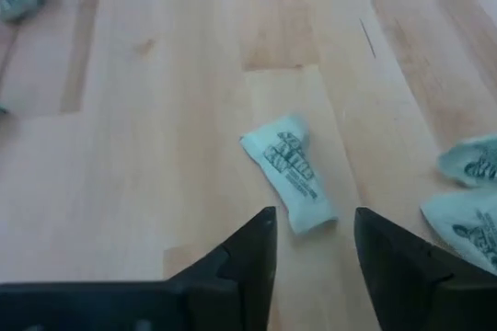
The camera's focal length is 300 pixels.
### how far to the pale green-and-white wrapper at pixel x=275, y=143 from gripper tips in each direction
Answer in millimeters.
left by 17 mm, up by 18 mm, forward by 39 mm

